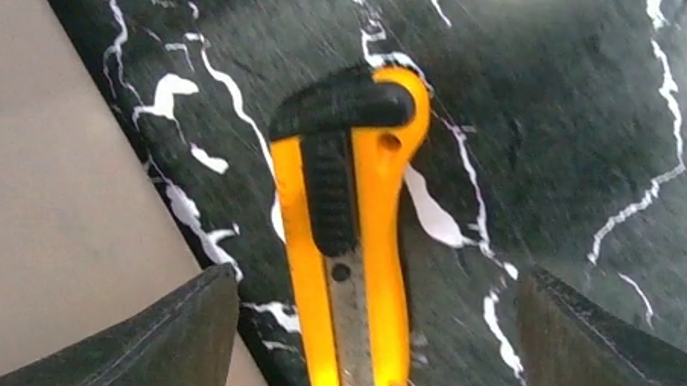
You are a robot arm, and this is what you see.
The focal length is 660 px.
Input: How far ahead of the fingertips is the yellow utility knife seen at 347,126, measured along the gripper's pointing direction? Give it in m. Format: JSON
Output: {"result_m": 0.026}
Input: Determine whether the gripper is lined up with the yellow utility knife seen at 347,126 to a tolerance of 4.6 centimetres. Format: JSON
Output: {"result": true}
